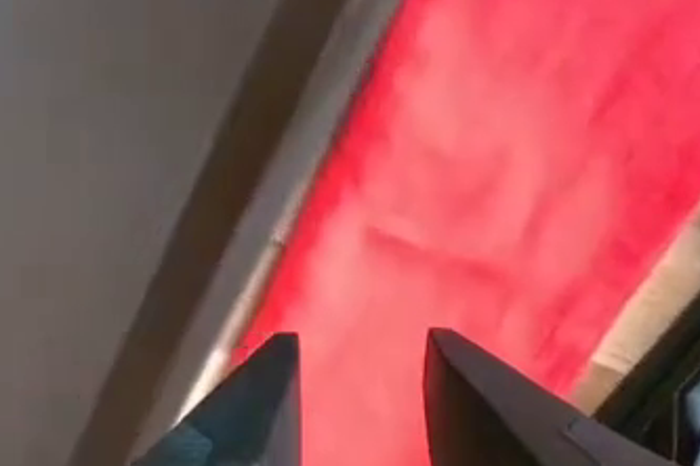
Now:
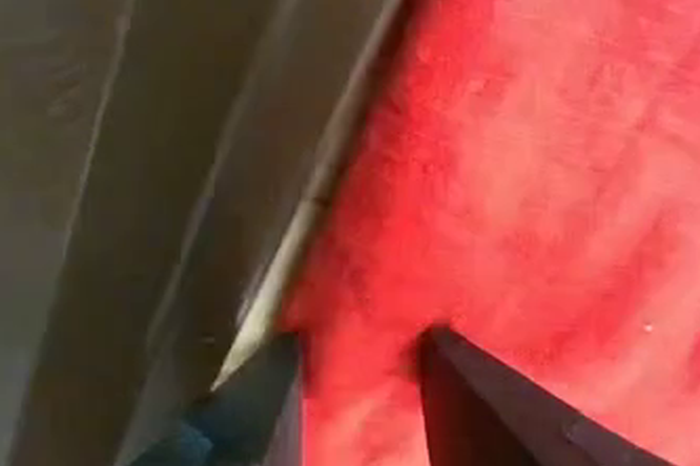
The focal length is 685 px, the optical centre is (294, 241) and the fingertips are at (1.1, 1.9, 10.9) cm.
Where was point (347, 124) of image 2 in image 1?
[335, 126]
